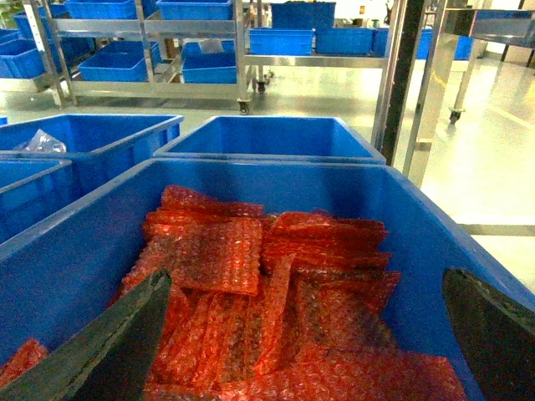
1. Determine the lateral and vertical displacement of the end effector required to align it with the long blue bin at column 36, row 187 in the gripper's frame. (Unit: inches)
Move the gripper 11.9 in left and 4.5 in down.
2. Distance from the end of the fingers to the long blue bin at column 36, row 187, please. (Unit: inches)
Close to 16.8 in.
